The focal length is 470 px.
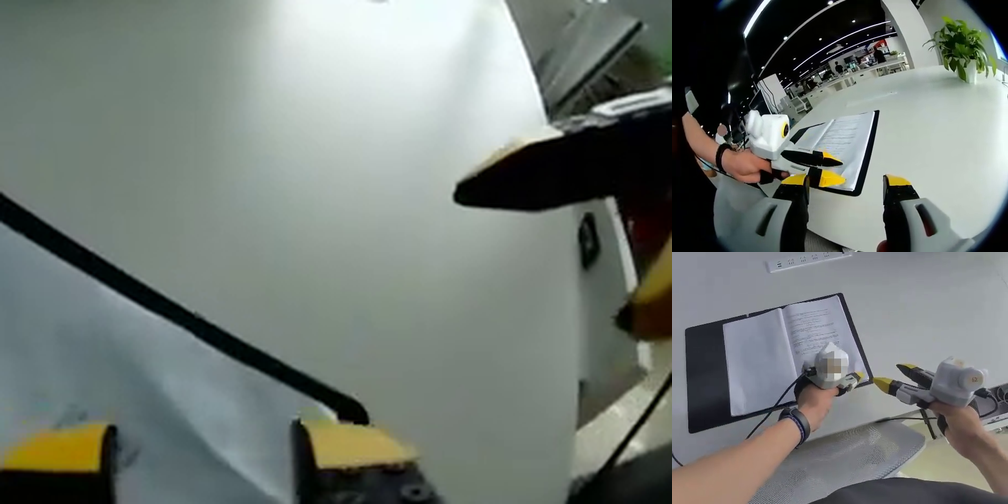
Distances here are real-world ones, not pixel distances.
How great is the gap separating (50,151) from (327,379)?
6.97 inches

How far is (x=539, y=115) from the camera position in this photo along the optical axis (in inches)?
18.27

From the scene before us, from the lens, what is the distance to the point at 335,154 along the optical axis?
27.5 cm

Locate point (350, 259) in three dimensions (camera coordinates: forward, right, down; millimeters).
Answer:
(212, 7, 4)

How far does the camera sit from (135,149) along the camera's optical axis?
224mm

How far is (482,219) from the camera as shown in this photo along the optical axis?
10.73 inches

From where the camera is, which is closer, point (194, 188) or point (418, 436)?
point (418, 436)

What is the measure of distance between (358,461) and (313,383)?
0.064 meters

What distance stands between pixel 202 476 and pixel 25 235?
12.4 centimetres

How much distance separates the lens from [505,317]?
21.7 centimetres

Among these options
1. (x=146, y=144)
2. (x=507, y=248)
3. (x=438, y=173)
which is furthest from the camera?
(x=438, y=173)

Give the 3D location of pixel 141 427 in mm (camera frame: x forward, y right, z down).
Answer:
(121, -53, 53)

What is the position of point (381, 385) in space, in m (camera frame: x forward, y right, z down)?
(0.170, 0.019, 0.050)

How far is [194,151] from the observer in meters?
0.236

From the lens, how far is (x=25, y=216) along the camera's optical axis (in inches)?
6.61

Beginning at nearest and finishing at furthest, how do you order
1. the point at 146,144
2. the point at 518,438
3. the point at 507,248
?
the point at 518,438 < the point at 146,144 < the point at 507,248

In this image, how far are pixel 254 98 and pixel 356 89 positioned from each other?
0.095m

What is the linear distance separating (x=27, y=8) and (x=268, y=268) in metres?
0.392

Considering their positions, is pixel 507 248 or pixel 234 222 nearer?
pixel 234 222

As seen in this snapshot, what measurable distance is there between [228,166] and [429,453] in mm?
169

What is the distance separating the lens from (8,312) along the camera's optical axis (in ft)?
0.422

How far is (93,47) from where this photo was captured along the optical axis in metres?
0.300

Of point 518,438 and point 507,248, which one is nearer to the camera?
point 518,438
